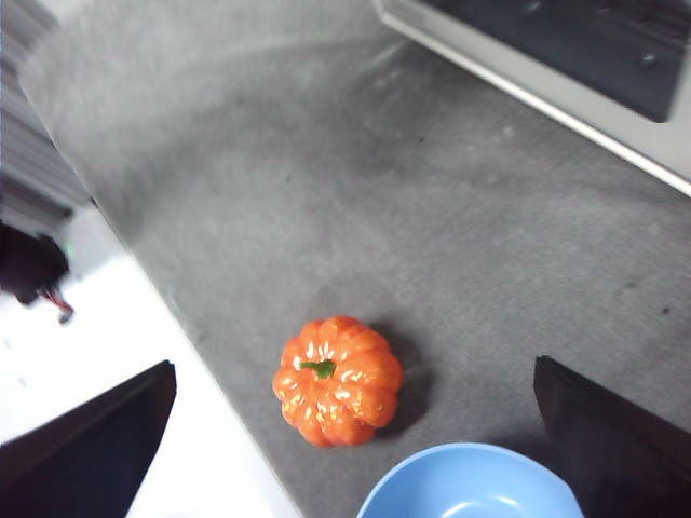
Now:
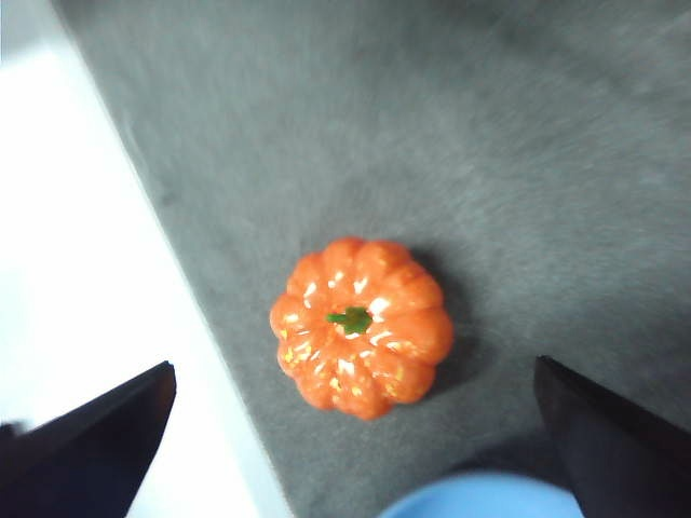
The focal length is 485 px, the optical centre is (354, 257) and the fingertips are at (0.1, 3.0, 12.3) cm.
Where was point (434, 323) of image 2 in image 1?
[377, 357]
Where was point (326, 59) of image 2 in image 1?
[291, 218]
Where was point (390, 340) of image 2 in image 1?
[349, 375]
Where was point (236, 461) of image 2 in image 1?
out of view
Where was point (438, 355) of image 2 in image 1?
[389, 381]
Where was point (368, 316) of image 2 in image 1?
[331, 362]
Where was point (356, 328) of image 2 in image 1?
[325, 373]
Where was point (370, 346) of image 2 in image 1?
[337, 383]
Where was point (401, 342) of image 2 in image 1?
[356, 374]
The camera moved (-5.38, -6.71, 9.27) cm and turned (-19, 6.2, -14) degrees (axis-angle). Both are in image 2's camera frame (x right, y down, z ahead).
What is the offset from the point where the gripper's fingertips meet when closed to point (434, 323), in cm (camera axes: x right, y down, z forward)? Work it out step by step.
Same point in image 1: (377, 357)
Lens distortion: small
Corrected for the turn = (377, 357) rotated by (19, -6.2, 14) degrees = (320, 192)
Parallax in y = 192 - 323 = -131 px
Pixels from centre = 192 - 257 = -65 px
Depth = (focal length · move down - pixels from centre · move ahead) / parallax = (485 · (-6.71) - (-65) · 9.27) / (-131) = (-3254.35 - (-602.55)) / (-131) = -2651.8 / (-131) = 20.2 cm
Right of the camera = (x - centre x) · depth / focal length = (434 - 354) · 20.2 / 485 = 3.3 cm
Down from the camera = (y - centre y) · depth / focal length = (323 - 257) · 20.2 / 485 = 2.7 cm
Offset = (right, down, depth) - fingertips = (3.3, 2.7, 20.2) - (0.1, 3.0, 12.3) = (3.2, -0.3, 7.9) cm
Between the fingers? no
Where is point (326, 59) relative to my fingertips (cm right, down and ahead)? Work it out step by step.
Same point in image 1: (291, 218)
Lens distortion: small
Corrected for the turn = (291, 218) rotated by (19, -6.2, 14) degrees = (262, 21)
Parallax in x = 262 - 326 = -64 px
Pixels from centre = 262 - 354 = -92 px
Depth = (focal length · move right - pixels from centre · move ahead) / parallax = (485 · (-5.38) - (-92) · 9.27) / (-64) = (-2609.3 - (-852.84)) / (-64) = -1756.46 / (-64) = 27.4 cm
Right of the camera ≈ -1.5 cm
Down from the camera ≈ -11.1 cm
Offset = (right, down, depth) - fingertips = (-1.5, -11.1, 27.4) - (0.1, 3.0, 12.3) = (-1.6, -14.1, 15.1) cm
Between the fingers? no
